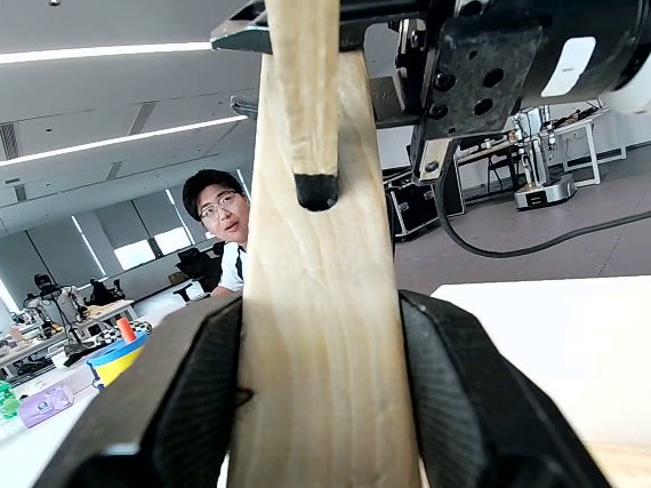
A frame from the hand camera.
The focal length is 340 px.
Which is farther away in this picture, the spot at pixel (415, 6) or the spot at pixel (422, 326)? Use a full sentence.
Comparing the spot at pixel (422, 326) and the spot at pixel (415, 6), the more distant object is the spot at pixel (415, 6).
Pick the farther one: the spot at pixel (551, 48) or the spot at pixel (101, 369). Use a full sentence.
Ranking the spot at pixel (551, 48) and the spot at pixel (101, 369) by depth, the farther comes out as the spot at pixel (101, 369).
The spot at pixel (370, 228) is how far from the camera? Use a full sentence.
Looking through the camera, the spot at pixel (370, 228) is about 9.3cm away.
